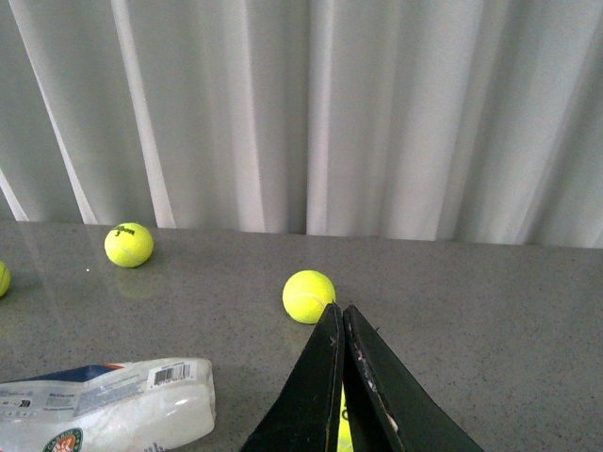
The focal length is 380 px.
**What's the camera's distance to the tennis can at (105, 404)?**
about 314 mm

